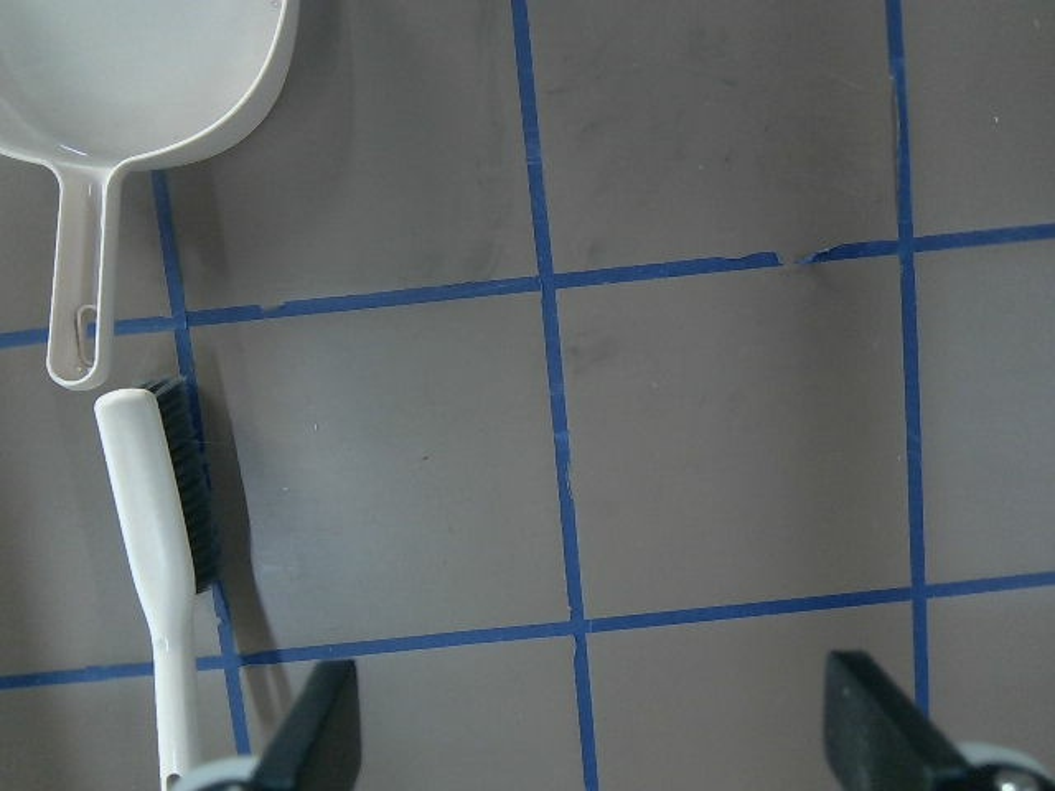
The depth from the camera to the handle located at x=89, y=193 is forty-five centimetres.
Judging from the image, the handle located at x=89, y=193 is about thirteen centimetres long.
